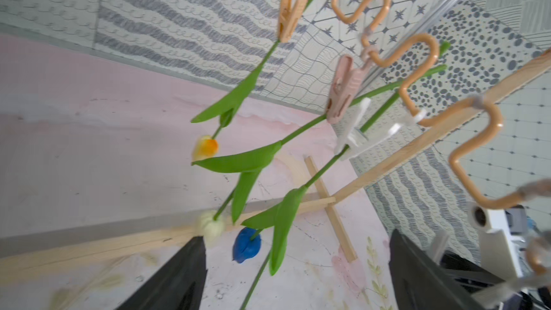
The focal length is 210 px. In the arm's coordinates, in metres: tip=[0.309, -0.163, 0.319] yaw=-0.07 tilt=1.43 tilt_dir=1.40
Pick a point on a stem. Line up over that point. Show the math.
Stem: at (242, 308)
Spot straight below the gripper: below the picture
Gap right in the picture ≈ 0.106 m
Gap up in the picture ≈ 0.061 m
Picture right, in the arm's axes = (cos(yaw), sin(yaw)) = (cos(-0.07), sin(-0.07)) = (0.998, -0.070)
Picture up, in the arm's axes = (-sin(yaw), cos(yaw)) = (0.070, 0.998)
Move = gap right × picture right + gap up × picture up = 0.106 × (0.998, -0.070) + 0.061 × (0.070, 0.998) = (0.110, 0.053) m
New position = tip + move = (0.309, -0.163) + (0.110, 0.053) = (0.419, -0.110) m
Length of the move = √(0.110² + 0.053²) = 0.122 m
Lined up before moving (within 0.02 m)? 0.122 ≥ 0.02, so no
